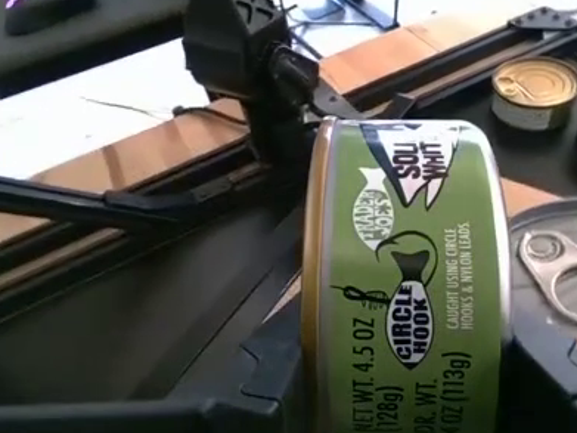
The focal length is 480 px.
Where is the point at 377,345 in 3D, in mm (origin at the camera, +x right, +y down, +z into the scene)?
(15, 21, 77)

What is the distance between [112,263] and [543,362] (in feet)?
1.428

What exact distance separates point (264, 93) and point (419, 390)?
1.155 ft

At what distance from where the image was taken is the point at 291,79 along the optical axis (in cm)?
39.8

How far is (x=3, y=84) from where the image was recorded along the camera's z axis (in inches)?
25.93

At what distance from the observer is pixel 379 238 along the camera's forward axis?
3.14 inches

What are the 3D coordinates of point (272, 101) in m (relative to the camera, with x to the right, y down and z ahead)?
(-0.012, -0.097, 0.414)

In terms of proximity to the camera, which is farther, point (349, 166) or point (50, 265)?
point (50, 265)

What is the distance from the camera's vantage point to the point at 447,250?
0.254ft

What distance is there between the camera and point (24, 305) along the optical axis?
444mm

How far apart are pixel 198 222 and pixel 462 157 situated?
0.392m

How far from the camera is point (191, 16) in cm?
36.8

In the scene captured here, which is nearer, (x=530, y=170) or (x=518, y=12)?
(x=530, y=170)

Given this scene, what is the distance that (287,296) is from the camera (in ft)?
1.279

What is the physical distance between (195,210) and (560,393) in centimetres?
41.8

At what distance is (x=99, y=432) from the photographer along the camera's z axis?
0.121 ft

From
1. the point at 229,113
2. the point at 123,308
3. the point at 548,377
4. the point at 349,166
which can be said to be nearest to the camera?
the point at 548,377

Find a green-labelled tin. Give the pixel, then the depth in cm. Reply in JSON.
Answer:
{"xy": [408, 312], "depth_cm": 7.6}
